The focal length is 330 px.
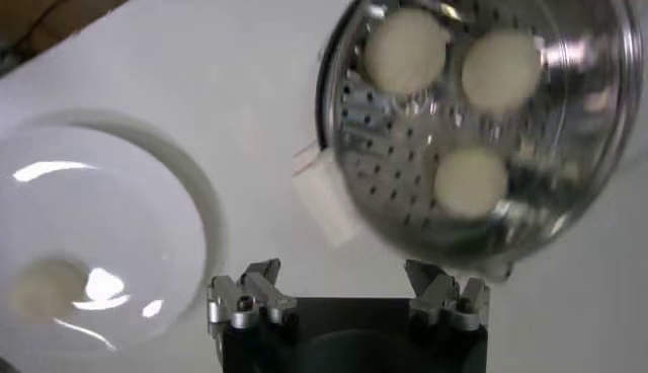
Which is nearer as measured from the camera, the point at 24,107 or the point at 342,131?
the point at 342,131

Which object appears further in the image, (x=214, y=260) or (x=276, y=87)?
(x=214, y=260)

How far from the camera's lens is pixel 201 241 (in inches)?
18.19

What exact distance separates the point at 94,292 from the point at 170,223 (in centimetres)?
15.3

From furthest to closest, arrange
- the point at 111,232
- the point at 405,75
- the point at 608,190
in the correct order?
the point at 608,190, the point at 111,232, the point at 405,75

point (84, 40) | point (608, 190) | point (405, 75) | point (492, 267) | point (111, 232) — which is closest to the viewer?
point (405, 75)

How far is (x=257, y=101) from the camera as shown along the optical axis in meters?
0.46

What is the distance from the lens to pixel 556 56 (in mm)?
357

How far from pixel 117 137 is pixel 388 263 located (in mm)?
439

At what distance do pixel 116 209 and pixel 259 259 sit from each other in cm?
21.0

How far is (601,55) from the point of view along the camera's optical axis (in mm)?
322

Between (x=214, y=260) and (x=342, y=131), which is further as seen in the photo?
(x=214, y=260)

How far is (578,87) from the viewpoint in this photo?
0.35m

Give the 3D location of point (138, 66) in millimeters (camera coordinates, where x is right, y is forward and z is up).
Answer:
(-241, 419, 154)

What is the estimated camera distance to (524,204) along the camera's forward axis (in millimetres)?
369

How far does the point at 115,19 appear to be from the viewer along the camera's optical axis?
40.2cm

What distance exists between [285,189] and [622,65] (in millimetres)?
402

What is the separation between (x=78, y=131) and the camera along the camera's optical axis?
401 millimetres

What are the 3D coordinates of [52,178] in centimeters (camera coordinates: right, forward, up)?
(-35.7, 42.5, 1.2)

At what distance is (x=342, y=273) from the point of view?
1.777 feet

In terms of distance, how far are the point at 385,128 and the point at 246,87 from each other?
8.35 inches

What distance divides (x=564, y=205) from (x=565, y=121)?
0.11m

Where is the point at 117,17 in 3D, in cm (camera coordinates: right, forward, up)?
(-25.7, 40.2, 20.8)
